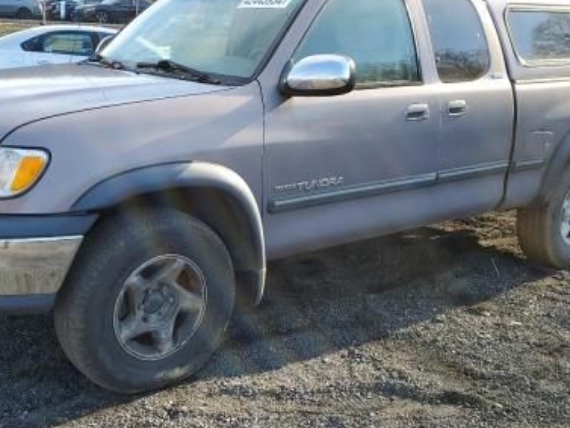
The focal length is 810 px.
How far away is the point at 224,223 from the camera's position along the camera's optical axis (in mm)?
3887

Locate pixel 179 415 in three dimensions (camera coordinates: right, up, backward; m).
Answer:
(-0.47, -0.89, -3.58)

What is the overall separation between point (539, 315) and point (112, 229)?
2835 millimetres

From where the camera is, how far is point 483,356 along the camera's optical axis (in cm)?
437

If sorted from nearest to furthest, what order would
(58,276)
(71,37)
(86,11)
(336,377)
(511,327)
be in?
(58,276) → (336,377) → (511,327) → (71,37) → (86,11)

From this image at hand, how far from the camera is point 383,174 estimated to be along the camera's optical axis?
4459mm

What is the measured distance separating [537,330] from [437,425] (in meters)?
1.42

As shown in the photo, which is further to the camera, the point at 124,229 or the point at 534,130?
the point at 534,130

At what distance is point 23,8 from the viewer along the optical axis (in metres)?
33.5

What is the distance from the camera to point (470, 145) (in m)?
4.92

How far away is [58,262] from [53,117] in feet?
1.99

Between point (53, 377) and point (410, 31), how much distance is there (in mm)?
2705

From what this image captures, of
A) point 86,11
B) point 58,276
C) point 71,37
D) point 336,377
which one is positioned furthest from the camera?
point 86,11

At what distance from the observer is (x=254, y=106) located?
151 inches

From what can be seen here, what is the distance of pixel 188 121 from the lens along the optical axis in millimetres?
3602

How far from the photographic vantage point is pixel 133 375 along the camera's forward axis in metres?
3.63

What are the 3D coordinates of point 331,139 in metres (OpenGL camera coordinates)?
(0.24, 0.38, -4.15)

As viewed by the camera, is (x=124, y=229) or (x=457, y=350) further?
(x=457, y=350)

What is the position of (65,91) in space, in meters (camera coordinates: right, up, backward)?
(-1.02, 0.57, -3.68)

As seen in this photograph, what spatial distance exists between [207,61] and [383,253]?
235cm

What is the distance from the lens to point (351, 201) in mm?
4365

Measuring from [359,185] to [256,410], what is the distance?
1.36m

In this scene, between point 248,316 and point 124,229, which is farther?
point 248,316
